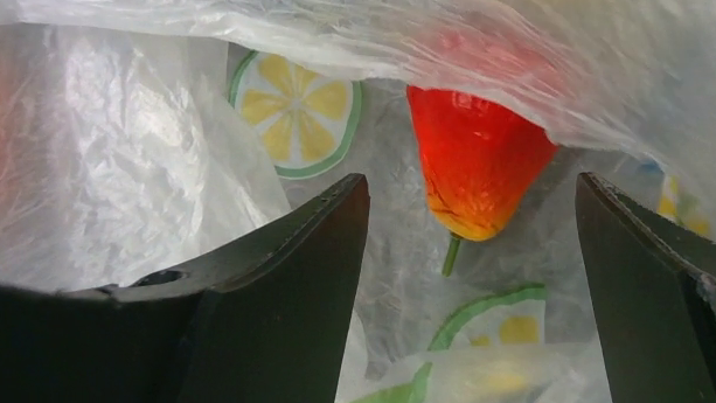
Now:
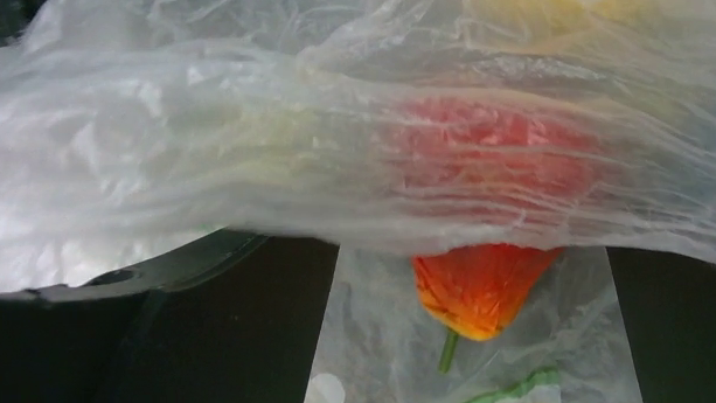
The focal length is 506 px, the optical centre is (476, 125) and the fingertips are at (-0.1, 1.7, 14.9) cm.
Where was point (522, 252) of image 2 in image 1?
[511, 155]
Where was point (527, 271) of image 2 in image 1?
[519, 177]
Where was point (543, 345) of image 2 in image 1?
[533, 255]
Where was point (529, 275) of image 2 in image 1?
[521, 181]
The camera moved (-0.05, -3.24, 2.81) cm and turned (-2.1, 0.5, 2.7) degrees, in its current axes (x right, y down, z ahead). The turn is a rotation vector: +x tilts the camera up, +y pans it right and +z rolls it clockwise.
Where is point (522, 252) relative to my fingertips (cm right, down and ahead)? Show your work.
Same point in image 1: (511, 155)
Lens distortion: small
With the camera's turn undone = (511, 155) rotated by (2.1, -0.5, -2.7) degrees = (507, 135)
Parallax in y = 135 - 252 = -117 px
Pixels from centre = 135 - 125 = 10 px
Depth = (focal length * move down - pixels from centre * move ahead) / parallax = (506 * (-3.24) - 10 * 2.81) / (-117) = (-1639.44 - 28.1) / (-117) = -1667.54 / (-117) = 14.3 cm
Right of the camera = (x - centre x) * depth / focal length = (522 - 476) * 14.3 / 506 = 1.3 cm
Down from the camera = (y - centre y) * depth / focal length = (252 - 125) * 14.3 / 506 = 3.6 cm
Offset = (right, down, depth) - fingertips = (1.3, 3.6, 14.3) - (-0.1, 1.7, 14.9) = (1.4, 1.9, -0.6) cm
Between the fingers? yes
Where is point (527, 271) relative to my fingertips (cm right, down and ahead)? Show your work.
Same point in image 1: (519, 177)
Lens distortion: small
With the camera's turn undone = (519, 177) rotated by (2.1, -0.5, -2.7) degrees = (516, 156)
Parallax in y = 156 - 271 = -115 px
Pixels from centre = 156 - 125 = 31 px
Depth = (focal length * move down - pixels from centre * move ahead) / parallax = (506 * (-3.24) - 31 * 2.81) / (-115) = (-1639.44 - 87.11) / (-115) = -1726.55 / (-115) = 15.0 cm
Right of the camera = (x - centre x) * depth / focal length = (527 - 476) * 15.0 / 506 = 1.5 cm
Down from the camera = (y - centre y) * depth / focal length = (271 - 125) * 15.0 / 506 = 4.3 cm
Offset = (right, down, depth) - fingertips = (1.5, 4.3, 15.0) - (-0.1, 1.7, 14.9) = (1.6, 2.6, 0.1) cm
Between the fingers? maybe
